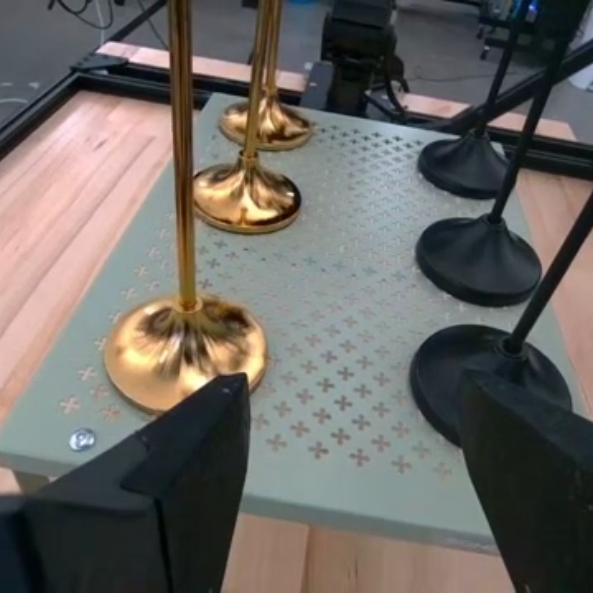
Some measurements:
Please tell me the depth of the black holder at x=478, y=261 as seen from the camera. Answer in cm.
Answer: 28.4
